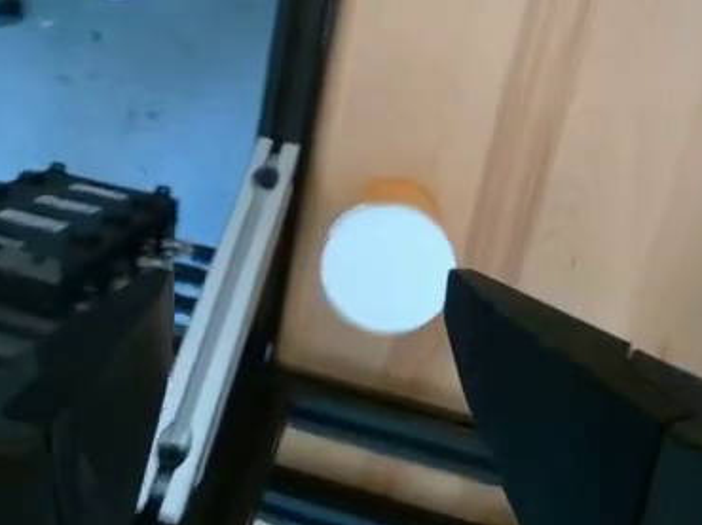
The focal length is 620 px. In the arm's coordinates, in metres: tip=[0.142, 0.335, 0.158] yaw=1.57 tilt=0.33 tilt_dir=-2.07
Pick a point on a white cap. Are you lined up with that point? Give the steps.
White cap: pixel (389, 264)
Where the gripper would land: (399, 154)
Error right in the picture ≈ 0.003 m
Error up in the picture ≈ -0.027 m
Picture right, in the arm's axes = (cos(yaw), sin(yaw)) = (cos(1.57), sin(1.57)) = (0.001, 1.000)
Picture up, in the arm's axes = (-sin(yaw), cos(yaw)) = (-1.000, 0.001)
Move = error right × picture right + error up × picture up = 0.003 × (0.001, 1.000) + (-0.027) × (-1.000, 0.001) = (0.027, 0.003) m
Target = tip + move = (0.142, 0.335) + (0.027, 0.003) = (0.169, 0.338) m
Length of the move = √(0.027² + 0.003²) = 0.027 m
Lined up (within 0.02 m)? 0.027 ≥ 0.02, so no
